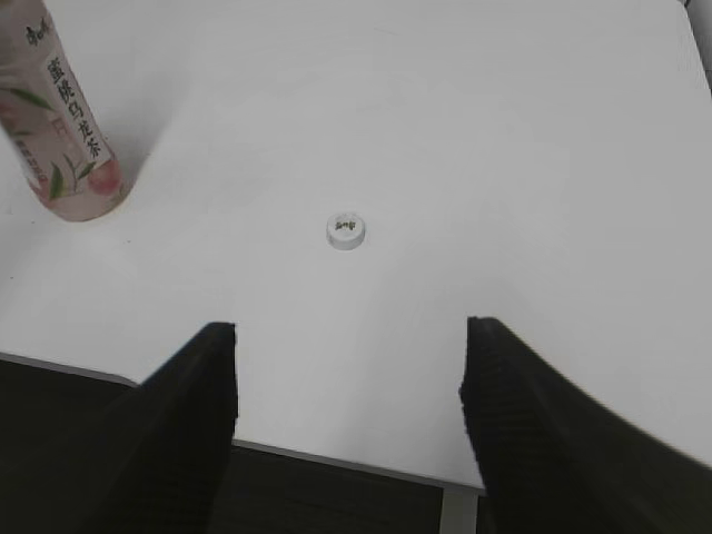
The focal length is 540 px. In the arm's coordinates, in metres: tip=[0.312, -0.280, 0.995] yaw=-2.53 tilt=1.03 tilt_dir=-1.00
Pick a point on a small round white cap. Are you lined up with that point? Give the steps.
Small round white cap: pixel (347, 233)
Spot straight below the gripper: (322, 523)
Offset right in the picture ≈ 0.015 m
Offset up in the picture ≈ 0.199 m
Picture right, in the arm's axes = (cos(yaw), sin(yaw)) = (cos(-2.53), sin(-2.53)) = (-0.819, -0.574)
Picture up, in the arm's axes = (-sin(yaw), cos(yaw)) = (0.574, -0.819)
Move = offset right × picture right + offset up × picture up = 0.015 × (-0.819, -0.574) + 0.199 × (0.574, -0.819) = (0.102, -0.172) m
Goal = tip + move = (0.312, -0.280) + (0.102, -0.172) = (0.414, -0.452) m
Length of the move = √(0.102² + (-0.172)²) = 0.200 m
Lined up (within 0.02 m)? 0.200 ≥ 0.02, so no
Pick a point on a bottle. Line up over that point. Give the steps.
Bottle: pixel (56, 124)
Spot straight below the gripper: (322, 523)
Offset right in the picture ≈ -0.184 m
Offset up in the picture ≈ 0.232 m
Picture right, in the arm's axes = (cos(yaw), sin(yaw)) = (cos(-2.53), sin(-2.53)) = (-0.819, -0.574)
Picture up, in the arm's axes = (-sin(yaw), cos(yaw)) = (0.574, -0.819)
Move = offset right × picture right + offset up × picture up = -0.184 × (-0.819, -0.574) + 0.232 × (0.574, -0.819) = (0.284, -0.084) m
Goal = tip + move = (0.312, -0.280) + (0.284, -0.084) = (0.596, -0.364) m
Length of the move = √(0.284² + (-0.084)²) = 0.296 m
Lined up before moving (within 0.02 m)? 0.296 ≥ 0.02, so no
